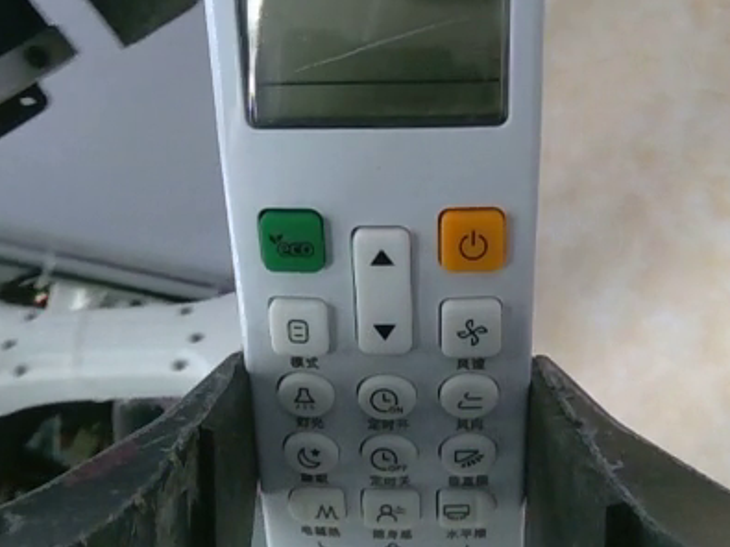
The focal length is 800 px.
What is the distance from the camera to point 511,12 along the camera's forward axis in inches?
4.02

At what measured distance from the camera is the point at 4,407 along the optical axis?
0.518 meters

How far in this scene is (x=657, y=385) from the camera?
425mm

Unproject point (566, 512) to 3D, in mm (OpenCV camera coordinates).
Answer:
(25, 30, 98)

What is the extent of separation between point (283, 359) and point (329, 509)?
0.028 metres

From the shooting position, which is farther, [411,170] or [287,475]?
[287,475]

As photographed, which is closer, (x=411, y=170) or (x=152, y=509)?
(x=152, y=509)

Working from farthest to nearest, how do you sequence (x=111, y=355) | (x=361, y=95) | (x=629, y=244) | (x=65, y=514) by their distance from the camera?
(x=111, y=355) → (x=629, y=244) → (x=361, y=95) → (x=65, y=514)

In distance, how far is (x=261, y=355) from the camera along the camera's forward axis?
125 mm

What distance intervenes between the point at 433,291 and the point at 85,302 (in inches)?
30.25

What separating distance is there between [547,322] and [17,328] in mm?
335

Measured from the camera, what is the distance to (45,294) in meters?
0.806

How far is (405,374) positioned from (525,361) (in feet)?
0.060

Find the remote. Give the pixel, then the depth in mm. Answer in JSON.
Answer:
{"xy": [383, 182], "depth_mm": 111}

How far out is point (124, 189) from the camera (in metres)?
0.782

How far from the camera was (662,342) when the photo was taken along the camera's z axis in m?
0.427

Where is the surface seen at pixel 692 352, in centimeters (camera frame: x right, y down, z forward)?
(17.3, 4.1, 41.1)

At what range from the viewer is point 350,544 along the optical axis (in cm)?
13.6
